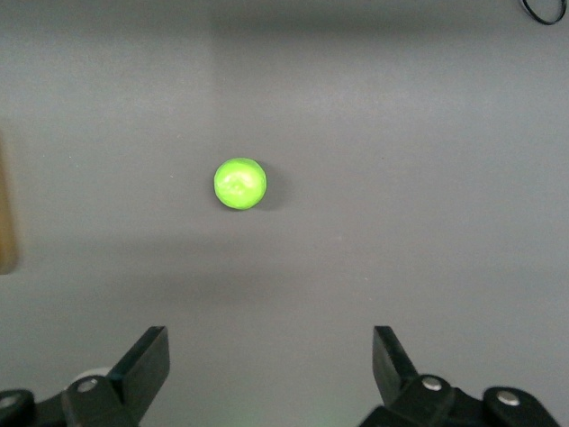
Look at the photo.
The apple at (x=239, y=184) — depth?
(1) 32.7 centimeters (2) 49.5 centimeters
2
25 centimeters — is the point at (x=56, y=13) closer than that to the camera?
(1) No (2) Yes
1
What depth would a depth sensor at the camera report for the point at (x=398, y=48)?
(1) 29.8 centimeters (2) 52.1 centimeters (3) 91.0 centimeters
2
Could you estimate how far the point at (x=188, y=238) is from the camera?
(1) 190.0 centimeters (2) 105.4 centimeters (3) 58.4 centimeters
3
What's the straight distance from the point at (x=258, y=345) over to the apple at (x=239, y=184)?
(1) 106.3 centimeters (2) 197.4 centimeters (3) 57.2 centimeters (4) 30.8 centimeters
4
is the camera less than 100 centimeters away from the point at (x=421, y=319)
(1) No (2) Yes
2
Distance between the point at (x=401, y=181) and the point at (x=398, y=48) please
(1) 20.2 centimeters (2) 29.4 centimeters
1
